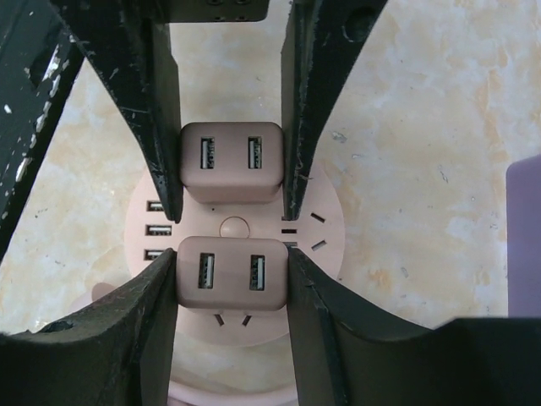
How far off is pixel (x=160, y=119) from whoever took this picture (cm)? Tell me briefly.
From the viewpoint of this photo, pixel (x=160, y=119) is 11.3 centimeters away.
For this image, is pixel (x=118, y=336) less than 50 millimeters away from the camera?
no
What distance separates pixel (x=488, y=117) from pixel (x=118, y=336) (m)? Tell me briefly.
The distance of pixel (x=488, y=117) from pixel (x=118, y=336) is about 0.239 meters.
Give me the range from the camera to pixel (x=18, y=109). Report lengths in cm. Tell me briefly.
The range from the camera to pixel (x=18, y=109) is 21.0 centimeters.
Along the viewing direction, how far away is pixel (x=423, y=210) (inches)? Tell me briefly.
Pixel (x=423, y=210) is at a depth of 8.5 inches.
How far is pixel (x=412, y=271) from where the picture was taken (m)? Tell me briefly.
Pixel (x=412, y=271) is at a depth of 0.210 meters.
